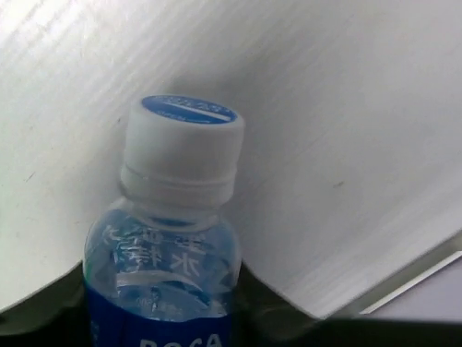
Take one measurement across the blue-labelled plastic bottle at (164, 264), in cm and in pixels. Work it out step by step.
True size ~ 4.7 cm
Endpoints: (83, 262), (240, 266)
Size in pixels = sqrt((240 - 83)**2 + (266 - 262)**2) = 157 px
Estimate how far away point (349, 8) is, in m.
0.119
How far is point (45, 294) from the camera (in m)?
0.093
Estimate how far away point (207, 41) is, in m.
0.121
